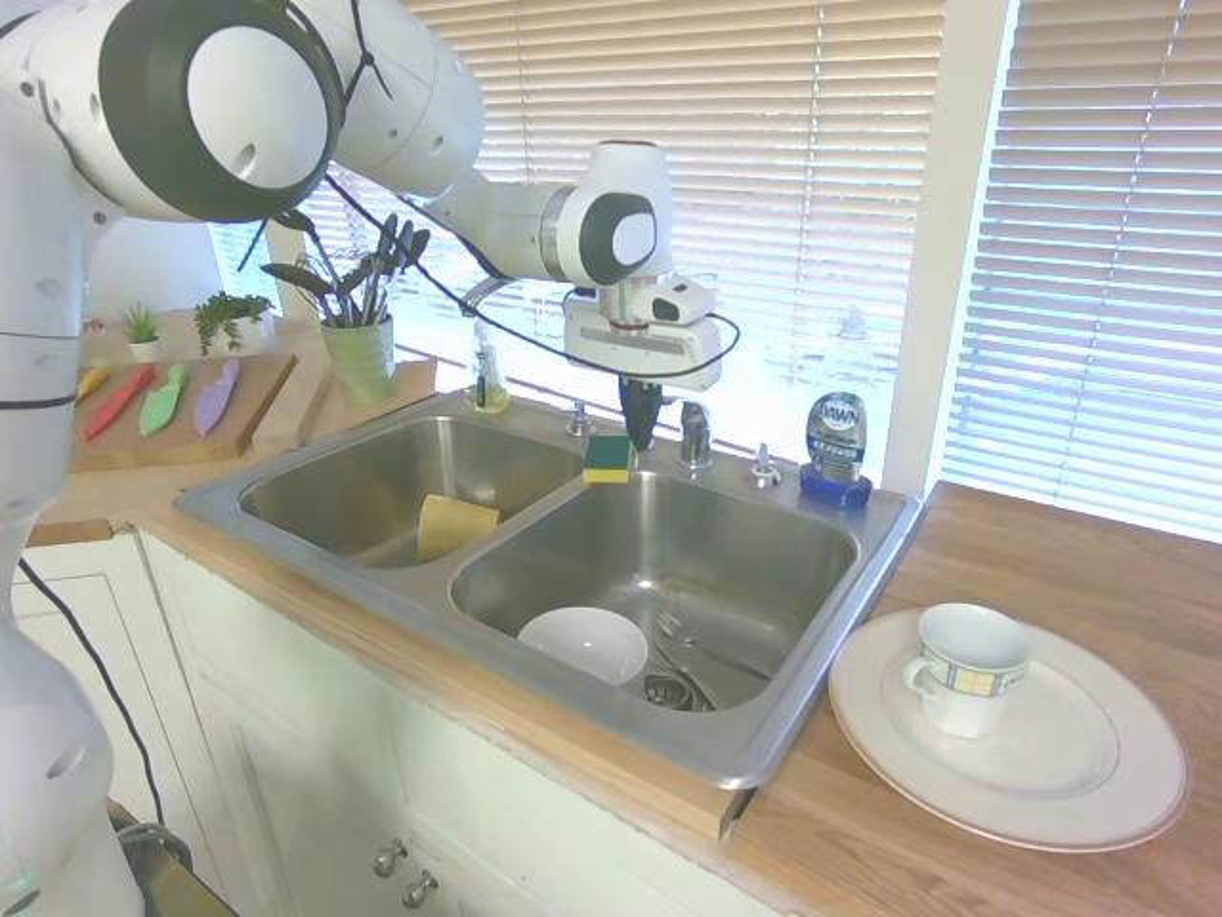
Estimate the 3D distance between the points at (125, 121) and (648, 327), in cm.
54.8
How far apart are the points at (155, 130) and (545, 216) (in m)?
0.400
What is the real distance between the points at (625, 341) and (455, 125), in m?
0.372
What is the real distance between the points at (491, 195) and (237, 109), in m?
0.400
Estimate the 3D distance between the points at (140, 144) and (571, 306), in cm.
58.0
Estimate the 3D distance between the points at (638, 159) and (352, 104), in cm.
33.3
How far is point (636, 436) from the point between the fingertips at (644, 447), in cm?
2.3
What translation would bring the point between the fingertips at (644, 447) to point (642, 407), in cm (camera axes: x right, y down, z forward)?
-0.4, -4.6, -4.1
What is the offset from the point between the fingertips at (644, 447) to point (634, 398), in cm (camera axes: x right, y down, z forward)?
-1.3, -5.7, -4.0
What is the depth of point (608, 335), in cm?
85.5
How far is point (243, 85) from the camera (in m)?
0.335
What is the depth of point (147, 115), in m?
0.321
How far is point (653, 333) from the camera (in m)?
0.803
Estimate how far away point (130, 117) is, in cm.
32.2
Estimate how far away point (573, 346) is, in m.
0.891
